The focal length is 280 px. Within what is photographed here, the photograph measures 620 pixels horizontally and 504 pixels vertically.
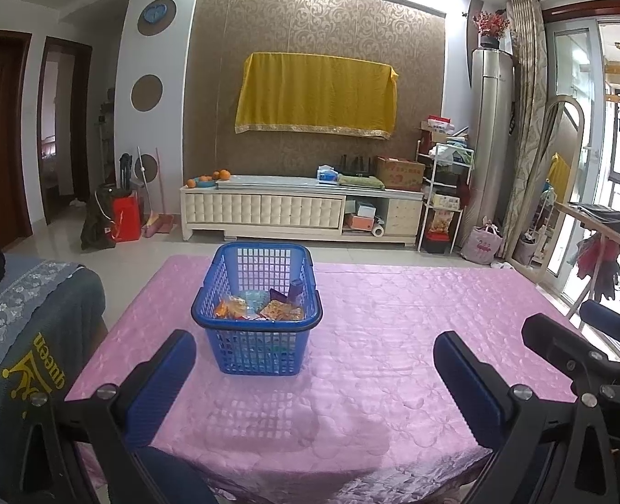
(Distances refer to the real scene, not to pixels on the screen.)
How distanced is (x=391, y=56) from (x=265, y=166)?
1327 millimetres

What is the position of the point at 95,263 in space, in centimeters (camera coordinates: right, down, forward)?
(-139.0, 7.7, 141.7)

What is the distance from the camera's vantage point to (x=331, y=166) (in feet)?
6.543

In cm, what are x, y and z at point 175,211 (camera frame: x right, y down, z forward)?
(-109.4, -32.6, 207.7)

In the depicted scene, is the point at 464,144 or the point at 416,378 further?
the point at 464,144

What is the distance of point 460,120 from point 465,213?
81.0cm

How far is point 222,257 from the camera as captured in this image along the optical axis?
51.3cm

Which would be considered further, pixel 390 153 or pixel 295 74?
pixel 390 153

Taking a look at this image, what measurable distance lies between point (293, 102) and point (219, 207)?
2.917ft

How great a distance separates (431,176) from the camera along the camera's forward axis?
1.760 m

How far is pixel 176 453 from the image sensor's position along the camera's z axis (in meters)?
0.264

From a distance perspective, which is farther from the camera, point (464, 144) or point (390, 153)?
point (390, 153)

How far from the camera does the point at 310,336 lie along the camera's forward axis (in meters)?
0.521

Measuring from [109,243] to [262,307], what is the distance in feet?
5.606

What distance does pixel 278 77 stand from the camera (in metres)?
1.677

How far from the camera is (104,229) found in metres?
1.545

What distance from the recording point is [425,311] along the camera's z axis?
0.615m

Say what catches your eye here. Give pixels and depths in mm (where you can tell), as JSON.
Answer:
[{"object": "grey-blue cover", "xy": [10, 354]}, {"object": "pink tablecloth", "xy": [377, 354], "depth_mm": 487}, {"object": "white TV cabinet", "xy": [304, 212], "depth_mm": 1841}, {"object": "blue plastic basket", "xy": [258, 308]}]
